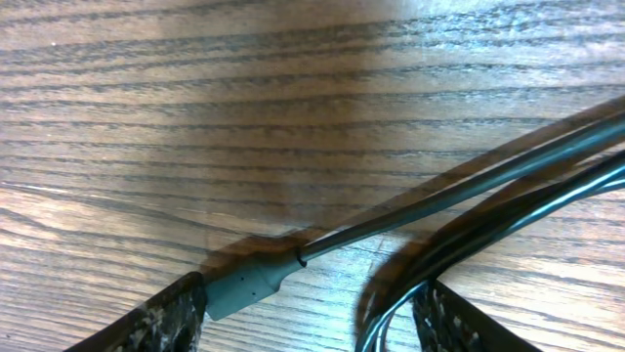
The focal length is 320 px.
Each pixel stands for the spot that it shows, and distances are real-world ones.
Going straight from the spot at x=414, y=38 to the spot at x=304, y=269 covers 7.1 centimetres.
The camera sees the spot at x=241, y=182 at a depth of 9.0 centimetres.
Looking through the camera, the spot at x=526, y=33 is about 6.9 centimetres away.
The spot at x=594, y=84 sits 7.1 centimetres from the camera.
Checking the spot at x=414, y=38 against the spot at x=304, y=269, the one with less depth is the spot at x=414, y=38.
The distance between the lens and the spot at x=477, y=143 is 7.9 centimetres.
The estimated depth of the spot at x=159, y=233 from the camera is 10.0 centimetres.
